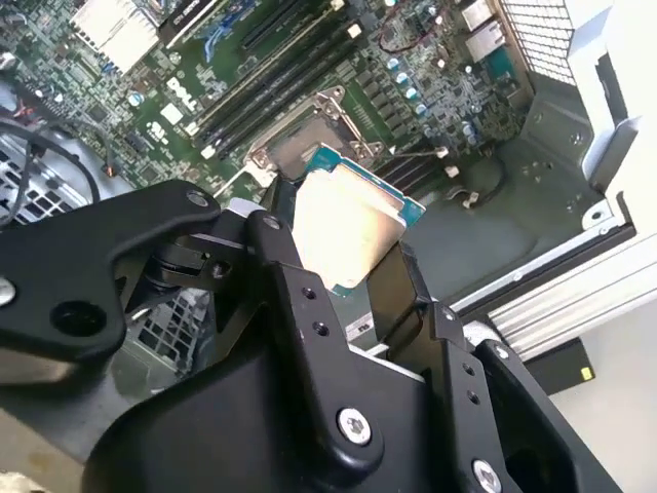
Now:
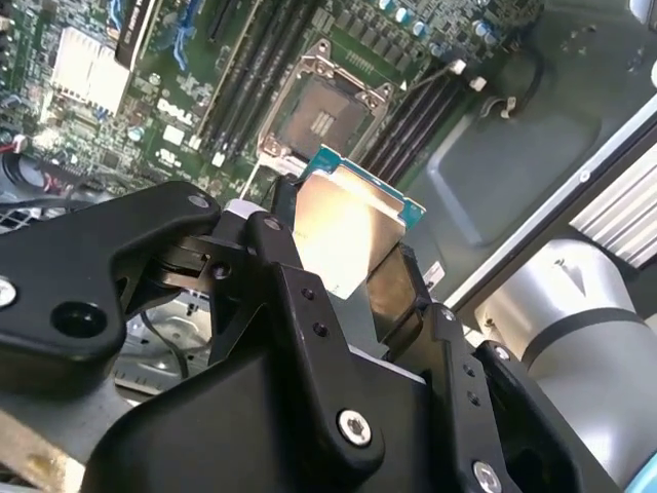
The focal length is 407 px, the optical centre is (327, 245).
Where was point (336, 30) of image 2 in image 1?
[353, 83]
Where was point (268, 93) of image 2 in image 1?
[275, 112]
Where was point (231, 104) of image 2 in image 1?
[238, 108]
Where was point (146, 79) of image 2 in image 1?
[166, 55]
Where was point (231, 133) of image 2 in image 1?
[228, 132]
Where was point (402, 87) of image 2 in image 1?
[391, 150]
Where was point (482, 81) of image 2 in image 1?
[456, 171]
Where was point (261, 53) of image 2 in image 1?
[282, 76]
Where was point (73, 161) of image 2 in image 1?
[57, 99]
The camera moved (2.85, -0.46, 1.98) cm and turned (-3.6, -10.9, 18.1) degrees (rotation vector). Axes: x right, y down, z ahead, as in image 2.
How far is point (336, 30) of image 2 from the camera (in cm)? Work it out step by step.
In image 1: (353, 83)
Lens distortion: small
Without the rotation = (353, 83) rotated by (3.6, 10.9, -18.1) degrees = (374, 37)
Parallax in x = 374 − 336 = 38 px
Pixels from centre = 374 − 327 = 47 px
Depth = (focal length × move right − pixels from centre × move ahead) / parallax = (407 × 2.85 − 47 × 1.98) / 38 = (1159.95 − 93.06) / 38 = 1066.89 / 38 = 28.1 cm
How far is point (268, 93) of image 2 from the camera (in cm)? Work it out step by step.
In image 1: (275, 112)
Lens distortion: small
Without the rotation = (275, 112) rotated by (3.6, 10.9, -18.1) degrees = (308, 97)
Parallax in x = 308 − 268 = 40 px
Pixels from centre = 308 − 327 = -19 px
Depth = (focal length × move right − pixels from centre × move ahead) / parallax = (407 × 2.85 − (-19) × 1.98) / 40 = (1159.95 − (-37.62)) / 40 = 1197.57 / 40 = 29.9 cm
